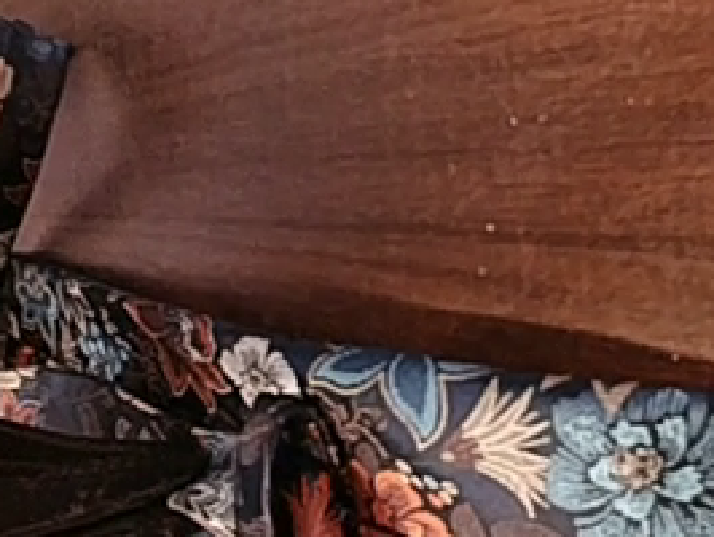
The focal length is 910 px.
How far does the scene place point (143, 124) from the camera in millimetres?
214

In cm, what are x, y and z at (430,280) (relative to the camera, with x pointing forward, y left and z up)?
(14.7, -1.2, -0.2)

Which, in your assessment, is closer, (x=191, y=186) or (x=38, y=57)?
(x=191, y=186)

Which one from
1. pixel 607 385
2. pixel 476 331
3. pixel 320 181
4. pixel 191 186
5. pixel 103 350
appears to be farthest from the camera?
pixel 103 350

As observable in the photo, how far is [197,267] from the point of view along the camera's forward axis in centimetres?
20.0

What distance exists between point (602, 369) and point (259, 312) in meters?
0.080

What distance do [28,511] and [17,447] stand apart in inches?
0.96

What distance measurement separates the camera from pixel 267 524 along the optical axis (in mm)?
149

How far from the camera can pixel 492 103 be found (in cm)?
13.5

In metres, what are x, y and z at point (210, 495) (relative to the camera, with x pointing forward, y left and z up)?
(0.175, 0.030, -0.044)

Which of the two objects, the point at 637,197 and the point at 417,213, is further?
the point at 417,213

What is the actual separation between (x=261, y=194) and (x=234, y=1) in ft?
0.136

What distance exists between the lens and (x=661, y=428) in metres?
0.110

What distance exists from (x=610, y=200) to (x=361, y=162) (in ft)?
0.167

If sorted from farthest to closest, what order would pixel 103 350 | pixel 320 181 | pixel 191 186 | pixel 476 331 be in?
pixel 103 350 > pixel 191 186 > pixel 320 181 > pixel 476 331

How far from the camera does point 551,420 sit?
0.120 meters

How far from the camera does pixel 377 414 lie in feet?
0.466

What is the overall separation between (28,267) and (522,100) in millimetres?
182

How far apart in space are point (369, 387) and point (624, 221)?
48 mm

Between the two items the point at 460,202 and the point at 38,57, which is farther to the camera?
the point at 38,57

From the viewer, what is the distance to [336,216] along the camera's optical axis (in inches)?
6.44

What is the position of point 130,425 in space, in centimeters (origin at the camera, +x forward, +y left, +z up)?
(20.3, 5.2, -3.5)

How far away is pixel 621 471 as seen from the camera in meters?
0.114
